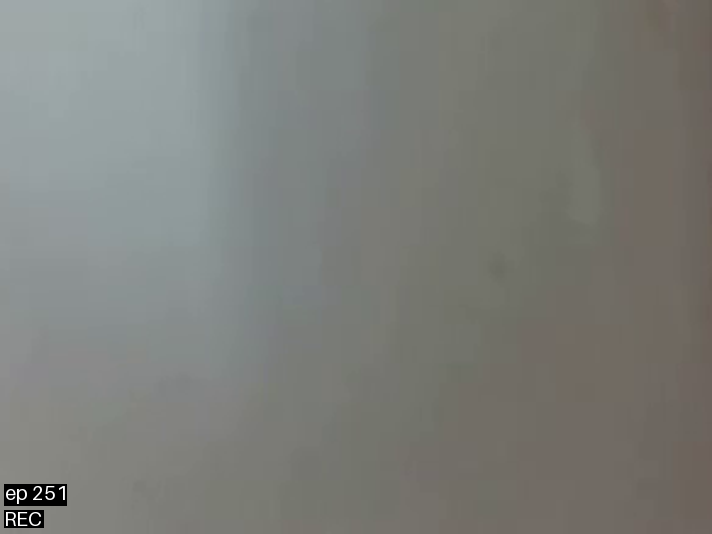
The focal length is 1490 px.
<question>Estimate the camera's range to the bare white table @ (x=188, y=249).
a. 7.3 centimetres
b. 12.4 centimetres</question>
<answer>b. 12.4 centimetres</answer>
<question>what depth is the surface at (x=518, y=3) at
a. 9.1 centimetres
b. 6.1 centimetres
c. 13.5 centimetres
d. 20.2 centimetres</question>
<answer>c. 13.5 centimetres</answer>
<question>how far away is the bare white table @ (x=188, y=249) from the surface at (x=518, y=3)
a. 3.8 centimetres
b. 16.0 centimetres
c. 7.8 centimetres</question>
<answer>a. 3.8 centimetres</answer>
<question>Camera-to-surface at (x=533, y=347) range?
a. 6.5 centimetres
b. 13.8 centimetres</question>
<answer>b. 13.8 centimetres</answer>
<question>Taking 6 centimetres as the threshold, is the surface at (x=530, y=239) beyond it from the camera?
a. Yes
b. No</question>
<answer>a. Yes</answer>
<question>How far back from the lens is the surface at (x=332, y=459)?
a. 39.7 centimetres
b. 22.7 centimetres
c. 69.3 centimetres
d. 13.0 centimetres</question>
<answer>d. 13.0 centimetres</answer>
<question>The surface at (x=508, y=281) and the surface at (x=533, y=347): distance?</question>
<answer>0.7 centimetres</answer>
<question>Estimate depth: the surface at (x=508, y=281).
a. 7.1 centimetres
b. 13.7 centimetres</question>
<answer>b. 13.7 centimetres</answer>
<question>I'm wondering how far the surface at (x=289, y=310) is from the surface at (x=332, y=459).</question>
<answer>1.4 centimetres</answer>
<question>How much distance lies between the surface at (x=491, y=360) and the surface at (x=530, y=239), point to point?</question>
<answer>1.2 centimetres</answer>
